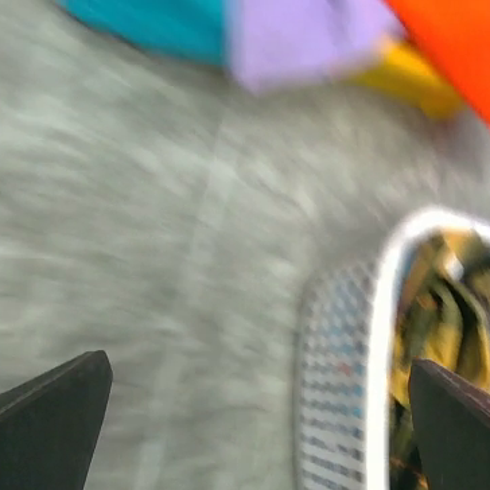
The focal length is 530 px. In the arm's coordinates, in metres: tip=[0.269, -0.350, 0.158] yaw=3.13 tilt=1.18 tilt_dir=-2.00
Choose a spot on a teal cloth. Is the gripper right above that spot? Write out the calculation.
Teal cloth: pixel (166, 15)
Spot straight below the gripper: (61, 366)
Offset right in the image ~ 0.020 m
Offset up in the image ~ 0.166 m
Image right, in the arm's axes = (cos(yaw), sin(yaw)) = (cos(3.13), sin(3.13)) = (-1.000, 0.012)
Image up, in the arm's axes = (-sin(yaw), cos(yaw)) = (-0.012, -1.000)
Move = offset right * image right + offset up * image up = 0.020 * (-1.000, 0.012) + 0.166 * (-0.012, -1.000) = (-0.022, -0.166) m
Target = tip + move = (0.269, -0.350) + (-0.022, -0.166) = (0.247, -0.516) m
Length of the move = sqrt((-0.022)**2 + (-0.166)**2) = 0.167 m
Lined up (within 0.02 m)? 0.167 >= 0.02, so no
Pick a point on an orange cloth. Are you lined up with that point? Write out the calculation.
Orange cloth: pixel (477, 28)
Spot straight below the gripper: (61, 366)
Offset right in the image ~ 0.236 m
Offset up in the image ~ 0.239 m
Image right, in the arm's axes = (cos(yaw), sin(yaw)) = (cos(3.13), sin(3.13)) = (-1.000, 0.012)
Image up, in the arm's axes = (-sin(yaw), cos(yaw)) = (-0.012, -1.000)
Move = offset right * image right + offset up * image up = 0.236 * (-1.000, 0.012) + 0.239 * (-0.012, -1.000) = (-0.239, -0.236) m
Target = tip + move = (0.269, -0.350) + (-0.239, -0.236) = (0.030, -0.586) m
Length of the move = sqrt((-0.239)**2 + (-0.236)**2) = 0.336 m
Lined up (within 0.02 m)? 0.336 >= 0.02, so no
